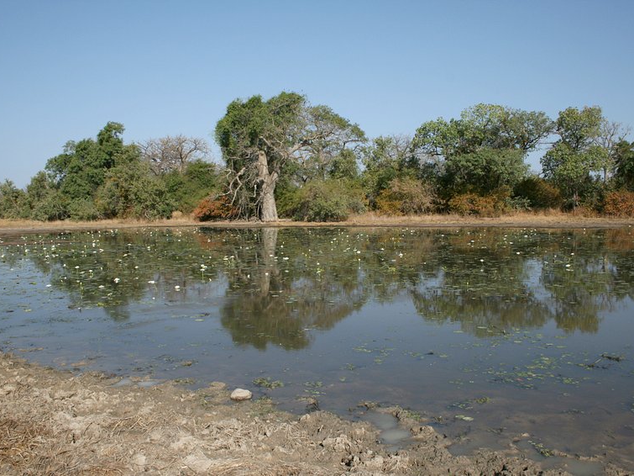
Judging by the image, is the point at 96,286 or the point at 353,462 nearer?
the point at 353,462

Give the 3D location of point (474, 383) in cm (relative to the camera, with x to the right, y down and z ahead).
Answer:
(180, 166, 599)

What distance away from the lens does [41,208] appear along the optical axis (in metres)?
43.9

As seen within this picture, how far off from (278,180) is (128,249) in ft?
71.6

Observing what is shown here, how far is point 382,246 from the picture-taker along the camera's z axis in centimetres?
2150

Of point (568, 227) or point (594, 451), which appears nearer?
point (594, 451)

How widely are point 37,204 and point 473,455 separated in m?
48.0

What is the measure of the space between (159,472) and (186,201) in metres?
42.3

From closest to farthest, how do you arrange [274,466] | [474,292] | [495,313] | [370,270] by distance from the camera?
[274,466] < [495,313] < [474,292] < [370,270]

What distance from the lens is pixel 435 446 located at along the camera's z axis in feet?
14.5

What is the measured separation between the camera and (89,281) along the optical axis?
13673 mm

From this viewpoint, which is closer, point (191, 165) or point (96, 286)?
point (96, 286)

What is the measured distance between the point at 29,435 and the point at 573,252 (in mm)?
17864

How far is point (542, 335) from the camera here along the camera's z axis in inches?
316

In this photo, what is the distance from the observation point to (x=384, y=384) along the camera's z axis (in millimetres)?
5994

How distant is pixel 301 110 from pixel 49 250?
21.9 meters

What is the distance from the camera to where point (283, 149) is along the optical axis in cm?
3852

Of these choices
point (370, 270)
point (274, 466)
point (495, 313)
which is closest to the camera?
point (274, 466)

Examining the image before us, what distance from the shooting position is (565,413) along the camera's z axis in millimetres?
5138

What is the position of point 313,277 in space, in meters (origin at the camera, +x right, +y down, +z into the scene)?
(-0.09, 1.03, 13.81)

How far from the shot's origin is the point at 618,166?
36098 mm

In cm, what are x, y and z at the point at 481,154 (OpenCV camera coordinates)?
(1098, -558, 3505)

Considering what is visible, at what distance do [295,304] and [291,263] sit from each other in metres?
6.00
